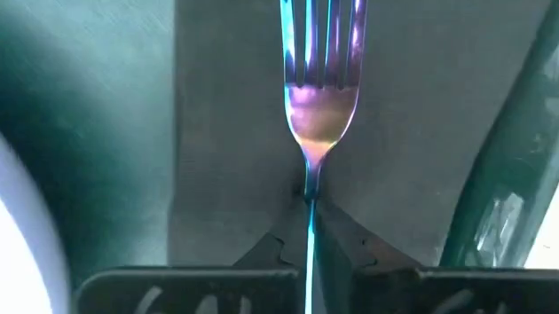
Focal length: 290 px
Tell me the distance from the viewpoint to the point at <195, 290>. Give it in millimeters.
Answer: 35 millimeters.
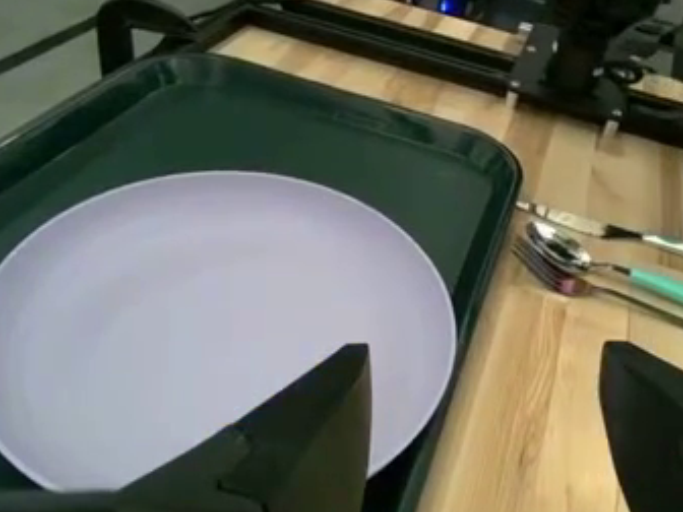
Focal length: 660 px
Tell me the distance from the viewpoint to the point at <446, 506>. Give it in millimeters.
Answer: 327 millimeters.
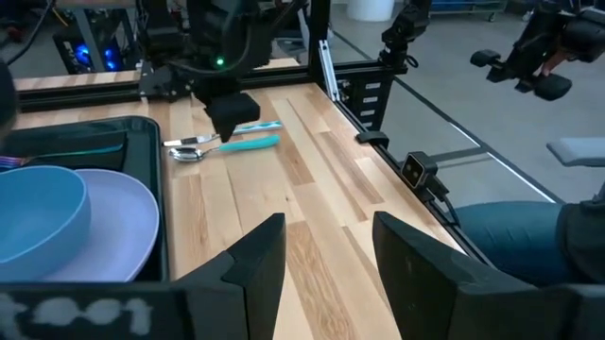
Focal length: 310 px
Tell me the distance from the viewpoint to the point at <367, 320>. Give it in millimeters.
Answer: 332 millimeters.
